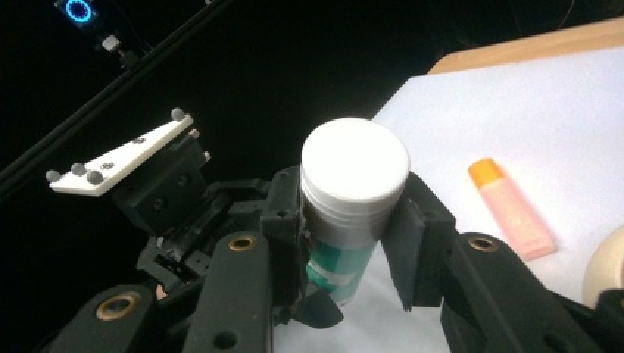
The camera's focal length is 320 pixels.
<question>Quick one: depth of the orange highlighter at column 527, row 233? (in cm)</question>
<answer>Maybe 24.1 cm.</answer>
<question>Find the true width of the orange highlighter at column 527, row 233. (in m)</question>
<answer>Probably around 0.027 m.</answer>
